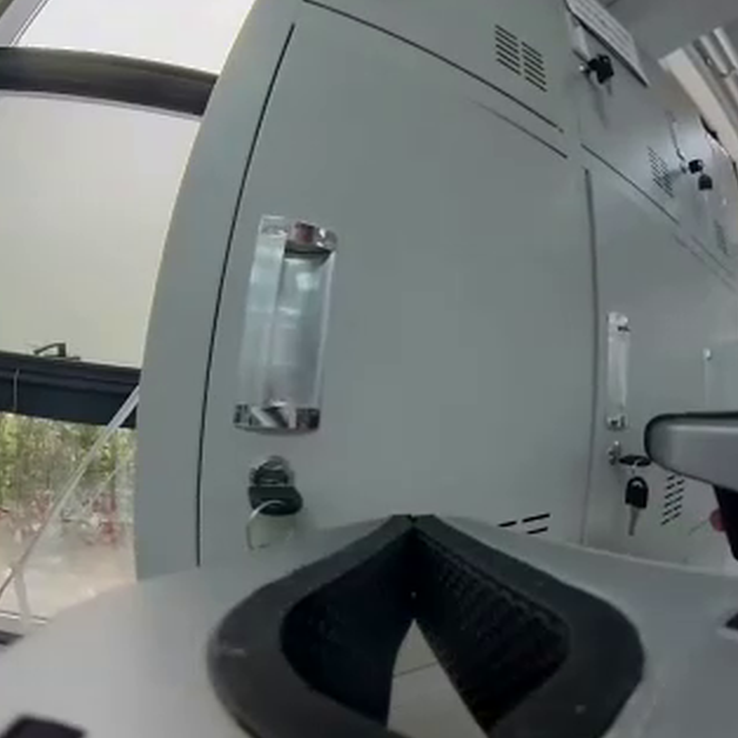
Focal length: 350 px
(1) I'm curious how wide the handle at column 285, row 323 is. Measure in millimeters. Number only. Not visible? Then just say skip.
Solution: 40
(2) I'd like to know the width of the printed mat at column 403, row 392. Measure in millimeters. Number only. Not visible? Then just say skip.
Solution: skip
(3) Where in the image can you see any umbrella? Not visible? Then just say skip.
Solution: skip
